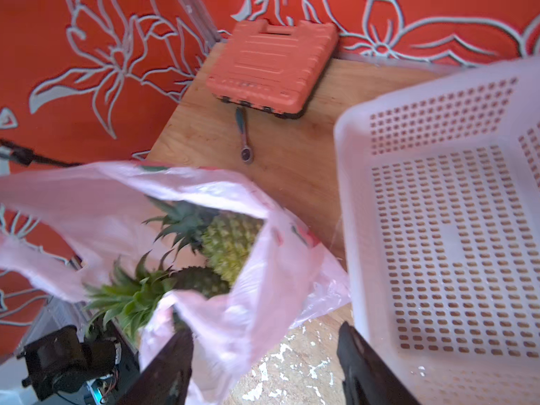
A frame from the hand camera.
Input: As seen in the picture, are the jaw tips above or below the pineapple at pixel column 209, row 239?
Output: Below.
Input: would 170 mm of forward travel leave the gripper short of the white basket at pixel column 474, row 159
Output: Yes.
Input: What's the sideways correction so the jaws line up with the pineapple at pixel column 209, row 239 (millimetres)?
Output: 88 mm left.
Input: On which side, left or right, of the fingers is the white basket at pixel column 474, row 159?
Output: Right.
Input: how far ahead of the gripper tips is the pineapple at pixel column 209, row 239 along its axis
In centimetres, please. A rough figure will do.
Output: Roughly 23 cm.
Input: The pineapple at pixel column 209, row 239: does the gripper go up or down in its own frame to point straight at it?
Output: Down.
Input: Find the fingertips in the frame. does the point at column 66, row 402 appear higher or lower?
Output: Lower.
